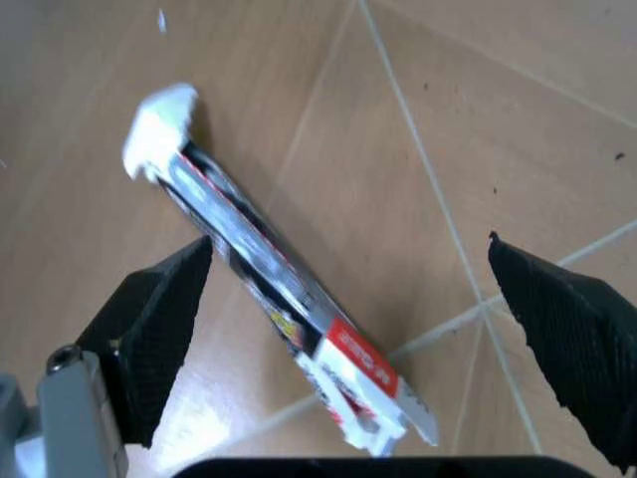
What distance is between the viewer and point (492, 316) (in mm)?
207

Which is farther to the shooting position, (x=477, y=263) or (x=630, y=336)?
(x=477, y=263)

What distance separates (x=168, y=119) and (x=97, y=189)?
0.233 ft

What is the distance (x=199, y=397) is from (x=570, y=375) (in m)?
0.182

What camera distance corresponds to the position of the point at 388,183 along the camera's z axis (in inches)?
8.92

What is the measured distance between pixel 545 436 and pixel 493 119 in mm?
164

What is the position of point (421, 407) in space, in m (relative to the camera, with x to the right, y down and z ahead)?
(0.061, 0.071, 0.184)

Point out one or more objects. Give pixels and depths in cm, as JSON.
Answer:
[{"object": "flattened tube-like wrapper", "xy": [261, 274], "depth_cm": 18.2}]

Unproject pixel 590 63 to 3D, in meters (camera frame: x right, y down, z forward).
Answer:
(0.218, -0.106, 0.252)

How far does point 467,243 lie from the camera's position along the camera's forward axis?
0.714 ft

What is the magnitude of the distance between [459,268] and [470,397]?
0.061m

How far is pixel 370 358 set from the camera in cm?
17.4

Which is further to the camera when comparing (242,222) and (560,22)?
(560,22)

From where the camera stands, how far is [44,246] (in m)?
0.214

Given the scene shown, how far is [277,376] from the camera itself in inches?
7.78

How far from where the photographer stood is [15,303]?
0.206 m

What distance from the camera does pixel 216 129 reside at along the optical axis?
234 millimetres

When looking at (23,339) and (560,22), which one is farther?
(560,22)
